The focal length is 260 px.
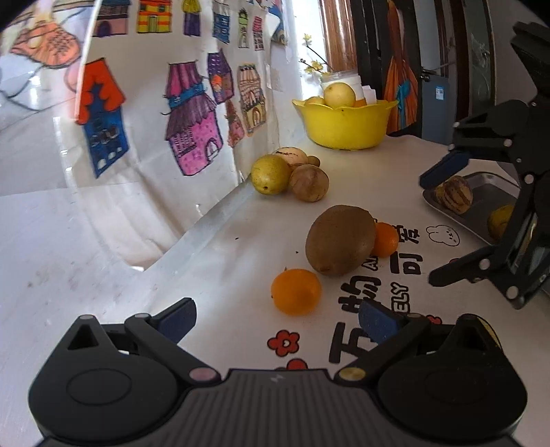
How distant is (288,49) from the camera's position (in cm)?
43.3

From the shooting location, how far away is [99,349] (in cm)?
6.1

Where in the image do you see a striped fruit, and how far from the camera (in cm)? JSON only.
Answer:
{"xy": [453, 194], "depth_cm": 23.8}

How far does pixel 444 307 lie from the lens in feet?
0.529

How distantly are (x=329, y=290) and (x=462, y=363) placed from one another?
14.4 centimetres

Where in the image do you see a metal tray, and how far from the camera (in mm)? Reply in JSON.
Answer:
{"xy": [481, 202], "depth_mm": 271}

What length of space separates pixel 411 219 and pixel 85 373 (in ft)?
1.003

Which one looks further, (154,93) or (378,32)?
(378,32)

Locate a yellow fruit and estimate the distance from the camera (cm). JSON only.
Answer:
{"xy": [270, 174], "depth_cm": 31.4}

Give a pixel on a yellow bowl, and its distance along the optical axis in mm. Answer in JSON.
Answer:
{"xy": [344, 125], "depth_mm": 418}

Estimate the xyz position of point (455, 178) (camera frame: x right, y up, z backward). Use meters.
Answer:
(0.209, 0.070, -0.240)

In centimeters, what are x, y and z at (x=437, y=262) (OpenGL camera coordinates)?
(14.8, -2.2, -20.2)

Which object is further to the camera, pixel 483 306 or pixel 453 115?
pixel 453 115

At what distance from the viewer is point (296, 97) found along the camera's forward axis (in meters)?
0.503

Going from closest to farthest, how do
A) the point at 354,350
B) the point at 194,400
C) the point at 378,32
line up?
the point at 194,400 < the point at 354,350 < the point at 378,32

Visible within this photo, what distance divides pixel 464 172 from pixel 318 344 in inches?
16.84

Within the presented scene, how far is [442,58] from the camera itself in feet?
4.918

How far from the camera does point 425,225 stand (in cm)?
25.2

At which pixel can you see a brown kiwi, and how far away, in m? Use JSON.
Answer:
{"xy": [340, 239], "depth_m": 0.183}

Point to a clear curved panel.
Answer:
(102, 137)

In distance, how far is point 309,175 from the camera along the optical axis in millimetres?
298

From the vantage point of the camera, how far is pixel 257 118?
1.107 ft

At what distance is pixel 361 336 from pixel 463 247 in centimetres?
15.7
